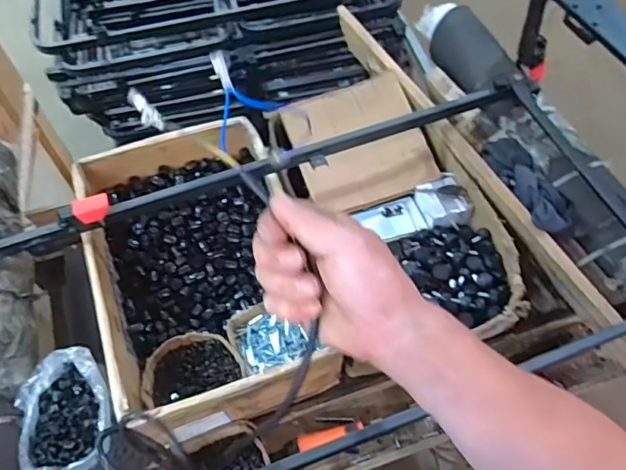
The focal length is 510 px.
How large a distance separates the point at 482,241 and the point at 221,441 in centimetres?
57.2

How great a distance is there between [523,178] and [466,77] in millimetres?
328

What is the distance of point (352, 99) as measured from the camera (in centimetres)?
105.9

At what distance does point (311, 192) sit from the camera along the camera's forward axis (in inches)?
38.95

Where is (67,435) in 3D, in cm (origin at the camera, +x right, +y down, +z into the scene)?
(-34.9, 28.6, 70.7)

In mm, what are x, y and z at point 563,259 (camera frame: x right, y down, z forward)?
(403, 40, 826)

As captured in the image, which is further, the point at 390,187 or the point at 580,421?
the point at 390,187

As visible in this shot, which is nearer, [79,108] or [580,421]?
[580,421]

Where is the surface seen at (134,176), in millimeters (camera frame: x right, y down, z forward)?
(-358, -116, 1018)

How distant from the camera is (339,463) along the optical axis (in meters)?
0.88

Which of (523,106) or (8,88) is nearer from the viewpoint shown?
(523,106)

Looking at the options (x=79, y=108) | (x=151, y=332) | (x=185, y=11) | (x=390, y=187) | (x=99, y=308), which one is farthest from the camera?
(x=185, y=11)

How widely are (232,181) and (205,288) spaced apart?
220 millimetres

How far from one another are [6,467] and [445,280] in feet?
2.38

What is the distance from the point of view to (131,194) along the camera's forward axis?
101.7 cm

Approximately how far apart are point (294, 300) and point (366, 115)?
72.9cm

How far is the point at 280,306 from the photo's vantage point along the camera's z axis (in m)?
0.37

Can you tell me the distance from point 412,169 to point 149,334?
0.59m

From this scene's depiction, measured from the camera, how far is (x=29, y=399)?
2.367 feet

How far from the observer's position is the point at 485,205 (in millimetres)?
941

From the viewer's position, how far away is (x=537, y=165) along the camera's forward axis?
947 mm

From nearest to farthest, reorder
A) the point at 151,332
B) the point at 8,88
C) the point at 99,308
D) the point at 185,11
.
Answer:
the point at 99,308
the point at 151,332
the point at 8,88
the point at 185,11

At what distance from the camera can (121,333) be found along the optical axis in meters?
0.84
